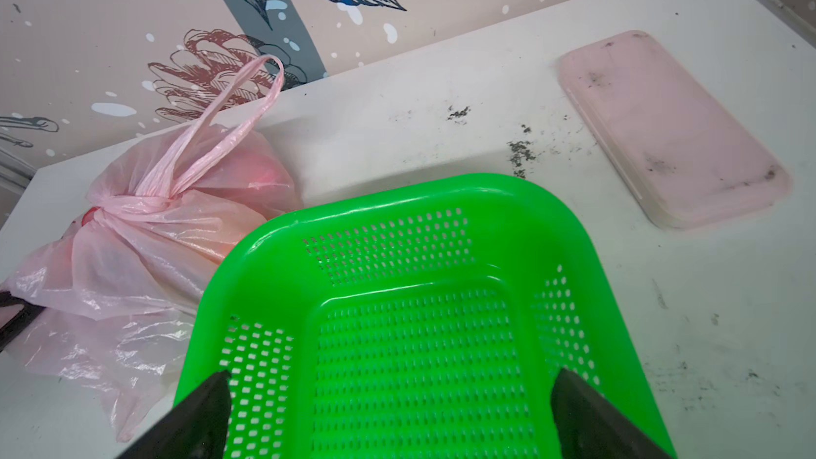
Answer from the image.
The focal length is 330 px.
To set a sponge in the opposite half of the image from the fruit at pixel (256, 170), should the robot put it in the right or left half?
right

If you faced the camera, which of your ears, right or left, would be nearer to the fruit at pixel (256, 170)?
right

